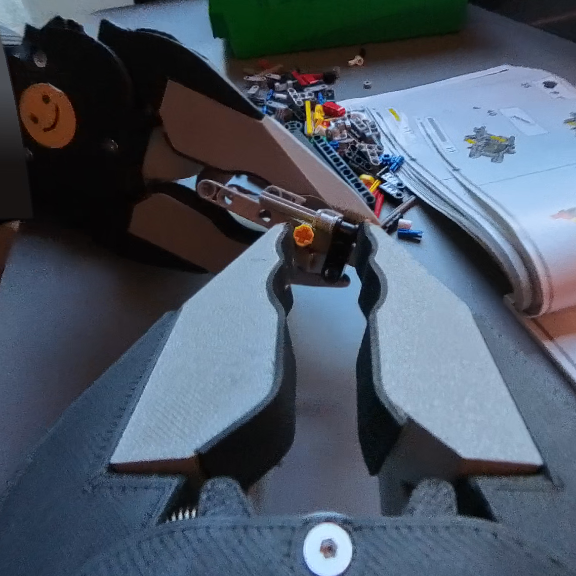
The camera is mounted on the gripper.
Nearer to camera: the dark table at column 77, row 310, or the spot at pixel column 65, row 404?
A) the dark table at column 77, row 310
B) the spot at pixel column 65, row 404

B

What depth would a depth sensor at the camera report for the spot at pixel column 470, row 438?
A) 66 millimeters
B) 42 millimeters
C) 27 millimeters
D) 102 millimeters

A

More than 40 millimeters between the camera and the spot at pixel column 466, row 453?
A) No
B) Yes

B

Tell me if the spot at pixel column 153, row 402 is beyond 200 millimeters from the camera.
A) No
B) Yes

A

Identify whichever of the spot at pixel column 542, row 261 and the spot at pixel column 4, row 406 lies farther from the camera.
A) the spot at pixel column 4, row 406
B) the spot at pixel column 542, row 261

A

Estimate the distance from the camera to the spot at pixel column 295, row 333.
A) 52 millimeters
B) 460 millimeters
C) 223 millimeters
D) 108 millimeters

C

